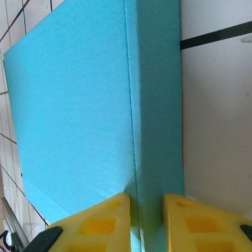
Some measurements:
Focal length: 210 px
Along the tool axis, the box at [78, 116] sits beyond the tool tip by 3 cm.
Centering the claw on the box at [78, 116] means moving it 4 cm to the left and 3 cm up.
